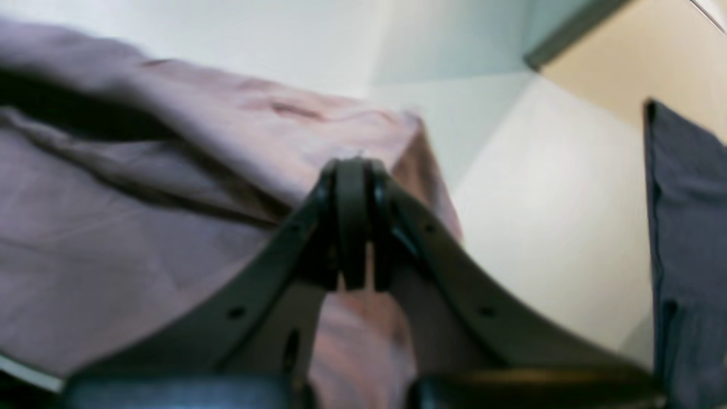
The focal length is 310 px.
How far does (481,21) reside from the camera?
0.329 meters

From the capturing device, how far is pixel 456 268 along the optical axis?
68 mm

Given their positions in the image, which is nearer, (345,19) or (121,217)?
(121,217)

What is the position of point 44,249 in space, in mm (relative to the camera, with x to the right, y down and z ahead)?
(-209, 29, 200)

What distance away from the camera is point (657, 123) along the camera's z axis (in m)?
0.378

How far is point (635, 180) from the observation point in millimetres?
350

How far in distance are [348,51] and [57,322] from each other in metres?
0.294

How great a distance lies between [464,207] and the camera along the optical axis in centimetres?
28.4

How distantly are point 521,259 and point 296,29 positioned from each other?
0.291 meters

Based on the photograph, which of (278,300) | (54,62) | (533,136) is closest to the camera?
(278,300)

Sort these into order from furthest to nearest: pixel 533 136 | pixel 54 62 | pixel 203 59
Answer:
pixel 533 136 → pixel 203 59 → pixel 54 62

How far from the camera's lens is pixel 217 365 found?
0.150ft

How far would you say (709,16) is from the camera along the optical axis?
1.507ft

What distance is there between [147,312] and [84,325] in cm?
3.7

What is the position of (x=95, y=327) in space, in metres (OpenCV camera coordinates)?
(-0.176, 0.080, 0.201)

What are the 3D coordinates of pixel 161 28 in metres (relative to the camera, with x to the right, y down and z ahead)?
(-0.160, -0.138, 0.241)

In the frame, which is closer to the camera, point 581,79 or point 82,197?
point 82,197

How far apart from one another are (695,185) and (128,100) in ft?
1.928

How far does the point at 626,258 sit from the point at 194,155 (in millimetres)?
418

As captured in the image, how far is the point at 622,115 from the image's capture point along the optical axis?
36.3 centimetres

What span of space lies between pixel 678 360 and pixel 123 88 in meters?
0.550

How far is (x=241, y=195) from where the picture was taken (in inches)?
8.61

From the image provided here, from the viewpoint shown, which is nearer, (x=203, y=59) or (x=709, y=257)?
(x=203, y=59)
